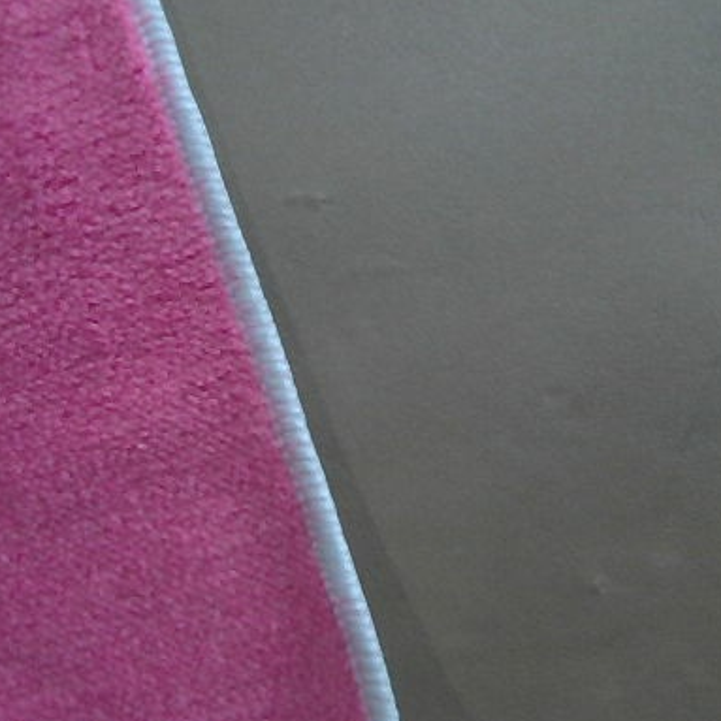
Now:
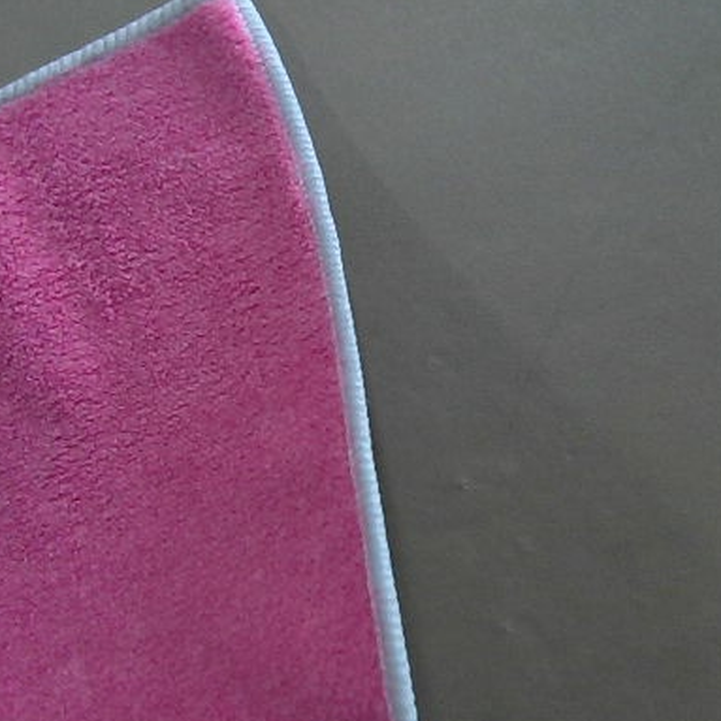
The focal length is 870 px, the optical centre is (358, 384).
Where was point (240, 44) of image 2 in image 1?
out of view
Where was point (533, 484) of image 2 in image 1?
[704, 584]
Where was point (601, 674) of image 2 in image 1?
out of view
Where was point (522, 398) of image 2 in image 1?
[682, 456]
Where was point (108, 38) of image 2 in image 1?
out of view
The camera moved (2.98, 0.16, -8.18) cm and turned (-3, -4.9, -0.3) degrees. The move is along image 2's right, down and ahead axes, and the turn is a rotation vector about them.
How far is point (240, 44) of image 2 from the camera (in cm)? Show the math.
In image 1: out of view, so can't triangulate
Depth ~ 25.8 cm
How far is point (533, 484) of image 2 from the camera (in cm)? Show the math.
In image 1: (704, 584)
Lens distortion: small
Corrected for the turn = (704, 584) rotated by (3, 4.9, 0.3) degrees = (788, 545)
Parallax in x = 788 - 533 = 255 px
Pixels from centre = 788 - 358 = 430 px
Depth = (focal length * move right - pixels from centre * move ahead) / parallax = (870 * 2.98 - 430 * (-8.18)) / 255 = (2592.6 - (-3517.4)) / 255 = 6110 / 255 = 24.0 cm
